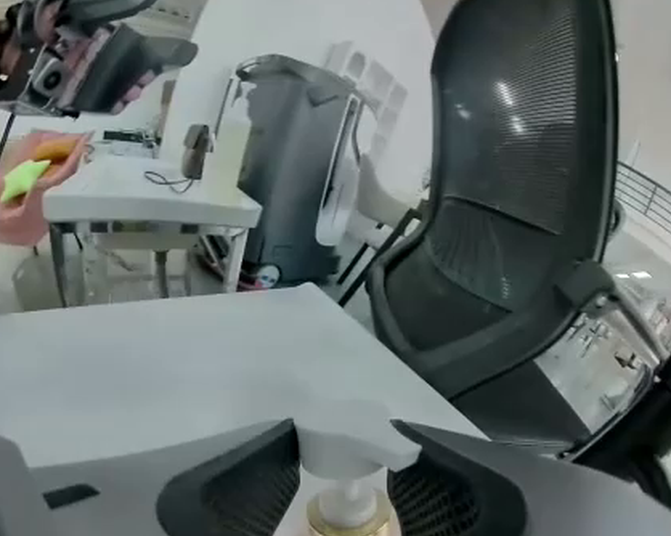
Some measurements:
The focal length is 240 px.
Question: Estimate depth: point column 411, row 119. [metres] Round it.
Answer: 2.84

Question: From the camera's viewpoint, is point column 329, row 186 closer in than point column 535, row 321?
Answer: no

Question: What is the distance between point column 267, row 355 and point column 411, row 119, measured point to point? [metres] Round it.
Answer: 3.45

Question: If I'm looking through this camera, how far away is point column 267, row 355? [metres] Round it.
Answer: 0.20

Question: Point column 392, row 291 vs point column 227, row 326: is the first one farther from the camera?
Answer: yes

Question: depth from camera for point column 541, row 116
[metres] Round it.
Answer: 0.18

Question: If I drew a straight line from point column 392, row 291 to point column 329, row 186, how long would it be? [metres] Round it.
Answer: 0.87

